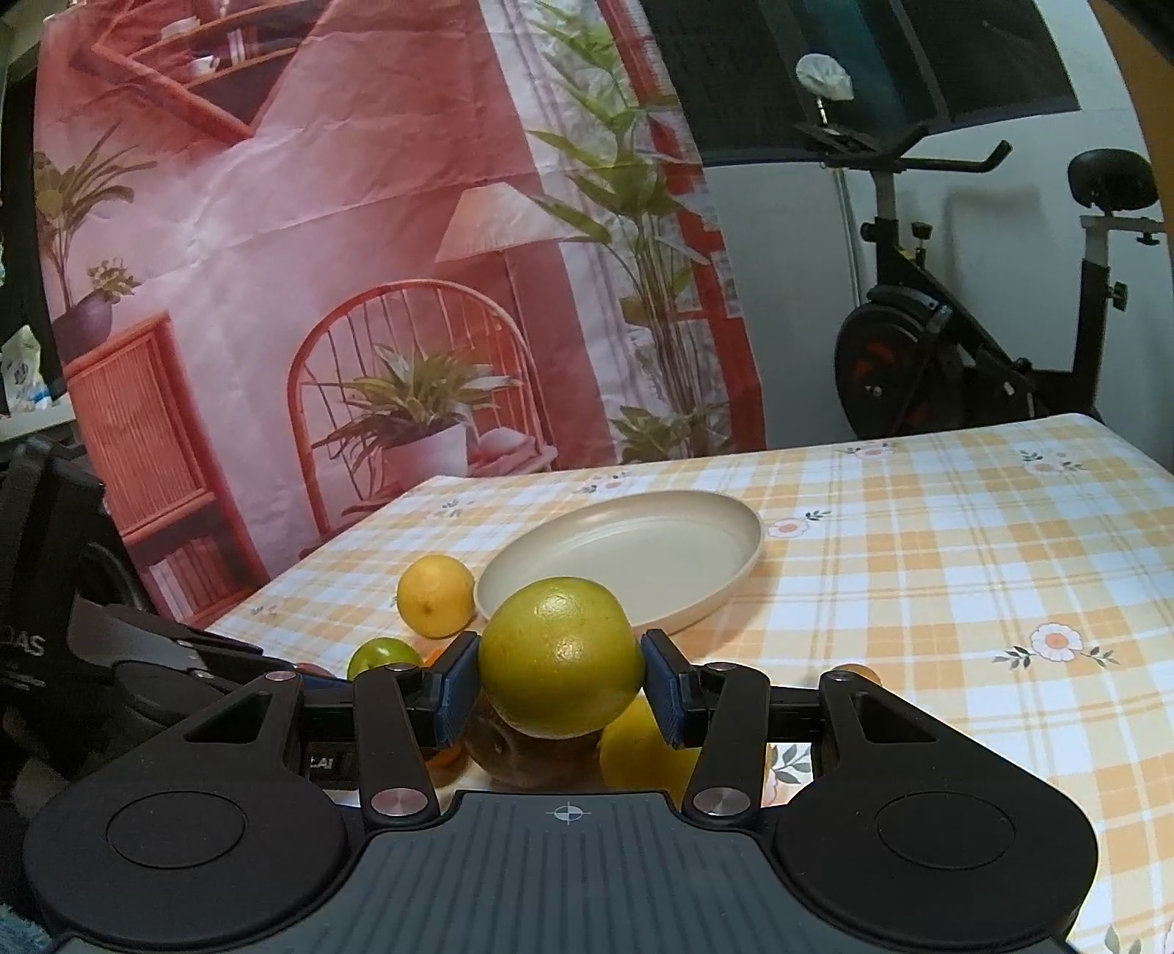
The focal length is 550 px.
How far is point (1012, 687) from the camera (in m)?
0.170
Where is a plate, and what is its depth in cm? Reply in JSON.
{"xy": [670, 555], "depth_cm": 37.9}
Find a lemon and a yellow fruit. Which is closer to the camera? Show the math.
Lemon: pixel (637, 759), depth ≈ 16.8 cm
Yellow fruit: pixel (560, 664), depth ≈ 12.0 cm
Comparison: 12.0 < 16.8
Closer to the camera: yellow fruit
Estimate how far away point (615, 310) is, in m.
0.952
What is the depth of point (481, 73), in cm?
73.1
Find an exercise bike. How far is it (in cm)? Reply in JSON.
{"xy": [919, 365], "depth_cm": 108.2}
